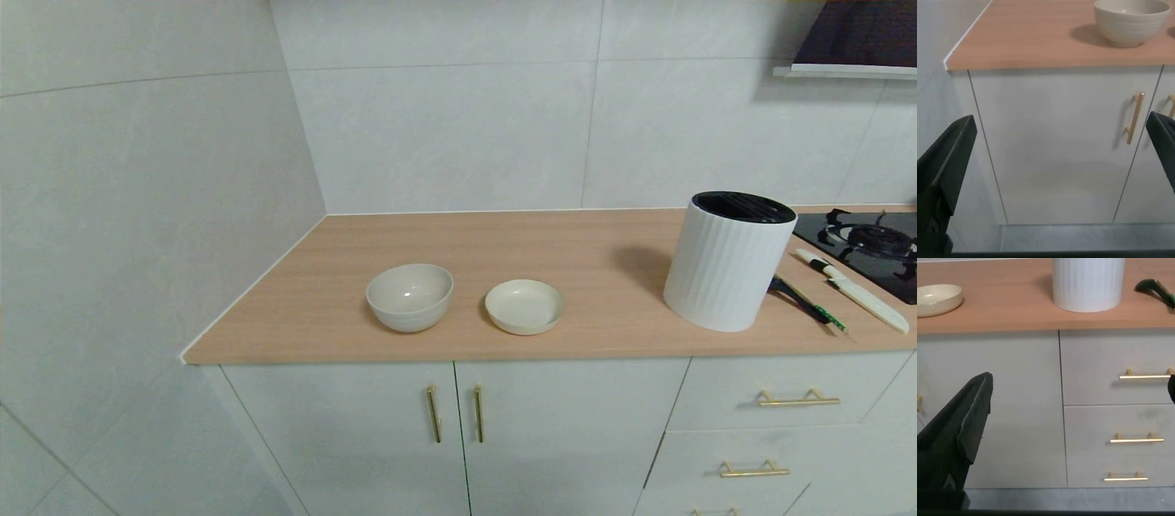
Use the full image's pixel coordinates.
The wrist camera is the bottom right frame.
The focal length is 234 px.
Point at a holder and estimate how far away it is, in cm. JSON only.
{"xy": [1088, 284], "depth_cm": 42.5}
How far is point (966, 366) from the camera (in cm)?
51.4
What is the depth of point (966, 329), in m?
0.443
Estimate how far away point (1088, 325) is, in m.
0.440
